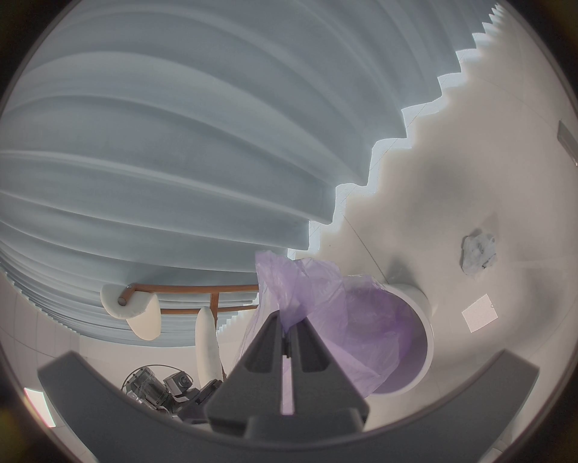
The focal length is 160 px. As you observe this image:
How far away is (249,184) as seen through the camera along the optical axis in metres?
0.379

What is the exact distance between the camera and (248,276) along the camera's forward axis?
2.589ft

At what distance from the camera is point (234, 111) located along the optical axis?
0.250 metres

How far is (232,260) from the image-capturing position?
63.0 cm

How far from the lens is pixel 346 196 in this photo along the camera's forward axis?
58.8 centimetres

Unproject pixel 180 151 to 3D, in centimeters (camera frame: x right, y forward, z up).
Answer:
(-23.3, 27.4, 17.4)

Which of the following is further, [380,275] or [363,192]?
[363,192]

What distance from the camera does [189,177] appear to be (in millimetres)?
294

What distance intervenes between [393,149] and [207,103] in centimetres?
57.1

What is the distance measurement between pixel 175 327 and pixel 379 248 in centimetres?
187.9

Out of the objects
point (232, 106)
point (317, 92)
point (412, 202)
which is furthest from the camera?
point (412, 202)

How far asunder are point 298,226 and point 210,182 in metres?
0.400

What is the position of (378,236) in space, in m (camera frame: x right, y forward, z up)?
(0.296, 0.468, -0.016)

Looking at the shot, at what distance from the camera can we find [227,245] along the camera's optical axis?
0.610 meters

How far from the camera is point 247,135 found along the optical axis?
34.7 centimetres

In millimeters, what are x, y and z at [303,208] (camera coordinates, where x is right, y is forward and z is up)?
(51, 494, 75)

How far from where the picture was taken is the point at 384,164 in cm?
47.3

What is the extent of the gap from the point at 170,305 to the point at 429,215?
1.195m

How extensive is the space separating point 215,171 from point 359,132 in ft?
1.454

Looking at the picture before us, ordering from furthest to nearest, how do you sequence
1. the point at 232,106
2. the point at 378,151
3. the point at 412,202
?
the point at 378,151 > the point at 412,202 > the point at 232,106

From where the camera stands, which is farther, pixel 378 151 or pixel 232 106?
pixel 378 151

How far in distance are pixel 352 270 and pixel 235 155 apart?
50.8 cm

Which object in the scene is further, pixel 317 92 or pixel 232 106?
pixel 317 92
